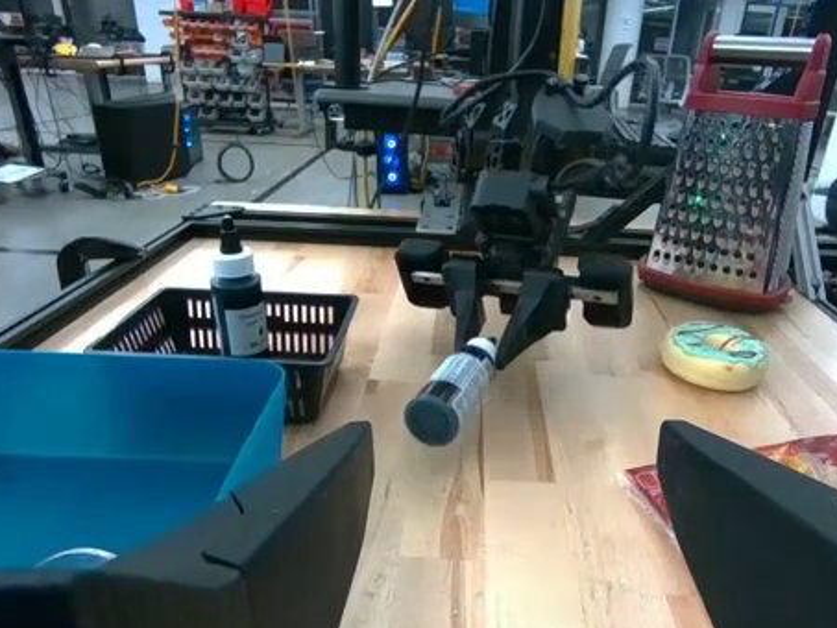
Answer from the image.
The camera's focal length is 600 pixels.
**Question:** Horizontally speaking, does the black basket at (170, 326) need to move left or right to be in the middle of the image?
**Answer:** Right

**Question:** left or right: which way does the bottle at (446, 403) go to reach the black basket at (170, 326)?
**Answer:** Left

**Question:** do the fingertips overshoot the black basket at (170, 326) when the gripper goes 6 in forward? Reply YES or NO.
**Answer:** NO

